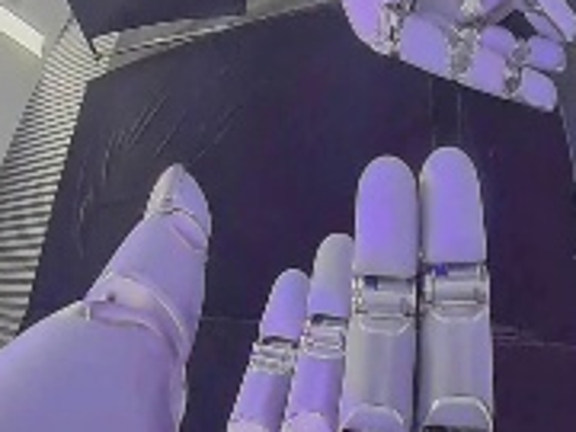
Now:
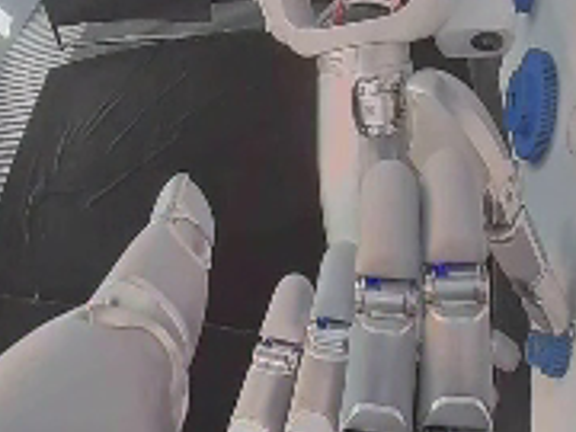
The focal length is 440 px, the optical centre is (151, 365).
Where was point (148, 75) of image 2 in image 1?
[189, 74]
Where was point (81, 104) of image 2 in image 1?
[124, 112]
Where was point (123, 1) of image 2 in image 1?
[156, 3]
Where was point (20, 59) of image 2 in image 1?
[57, 74]
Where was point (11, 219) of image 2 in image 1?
[63, 235]
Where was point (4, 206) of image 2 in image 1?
[55, 223]
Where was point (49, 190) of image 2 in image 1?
[100, 202]
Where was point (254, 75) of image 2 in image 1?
[297, 60]
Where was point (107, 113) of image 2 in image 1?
[151, 118]
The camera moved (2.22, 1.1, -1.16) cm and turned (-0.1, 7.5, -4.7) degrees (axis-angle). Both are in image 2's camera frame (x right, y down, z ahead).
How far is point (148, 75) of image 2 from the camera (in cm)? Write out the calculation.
In image 1: (189, 74)
Lens distortion: too large to triangulate
Depth ~ 123.2 cm
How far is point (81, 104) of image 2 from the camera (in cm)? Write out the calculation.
In image 1: (124, 112)
Lens distortion: too large to triangulate
Depth ~ 137.1 cm
